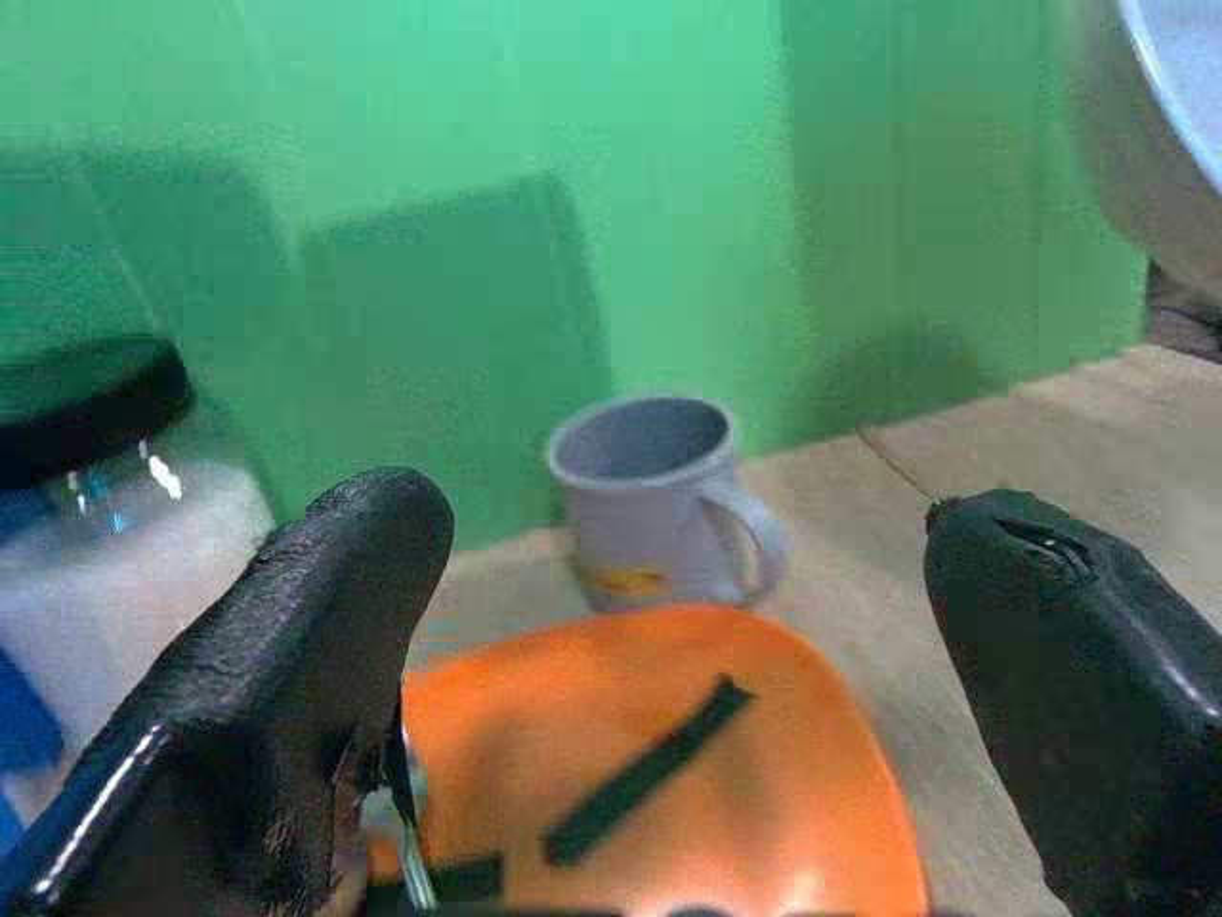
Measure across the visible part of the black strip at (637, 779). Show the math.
True span ≈ 9.2 cm
Edge pixels: (547, 859), (742, 687)
Apparent span = √((742 - 547)² + (859 - 687)²) = 260 px
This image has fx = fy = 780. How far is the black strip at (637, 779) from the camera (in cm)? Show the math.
Distance from the camera = focal length · true span / apparent span = 780 · 9.2 / 260 = 27.6 cm
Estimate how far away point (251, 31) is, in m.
0.31
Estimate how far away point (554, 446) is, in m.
0.34
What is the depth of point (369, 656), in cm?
7.6
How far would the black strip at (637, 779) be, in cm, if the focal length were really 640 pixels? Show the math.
Distance from the camera = focal length · true span / apparent span = 640 · 9.2 / 260 = 22.6 cm
